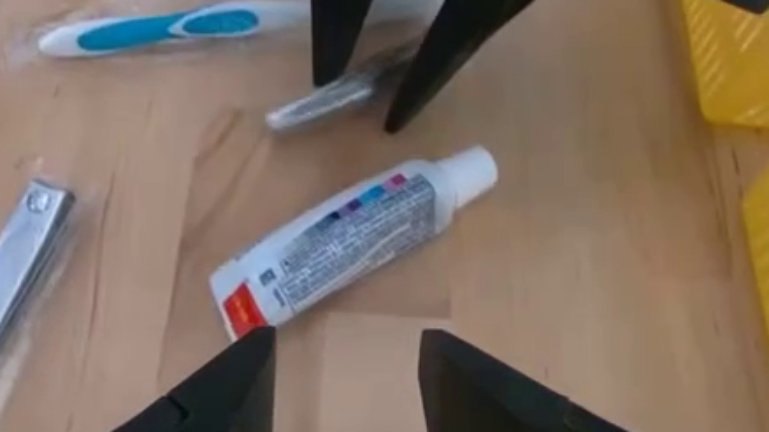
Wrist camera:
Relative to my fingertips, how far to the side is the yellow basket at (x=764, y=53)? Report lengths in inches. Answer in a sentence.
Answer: To be in line with the yellow basket at (x=764, y=53), the fingertips should slide 5.1 inches to the right.
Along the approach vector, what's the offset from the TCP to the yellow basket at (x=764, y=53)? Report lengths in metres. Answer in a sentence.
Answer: Counting only the direction the gripper points, the yellow basket at (x=764, y=53) is ahead of the jaw tips by 0.088 metres.
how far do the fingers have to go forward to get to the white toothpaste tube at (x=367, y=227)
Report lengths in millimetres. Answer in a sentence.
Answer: To be level with the white toothpaste tube at (x=367, y=227), the gripper must still advance 71 millimetres.
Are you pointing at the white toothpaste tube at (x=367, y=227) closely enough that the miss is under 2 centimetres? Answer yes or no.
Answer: yes
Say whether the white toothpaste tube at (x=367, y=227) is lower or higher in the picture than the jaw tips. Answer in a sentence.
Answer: The white toothpaste tube at (x=367, y=227) is higher in the picture.
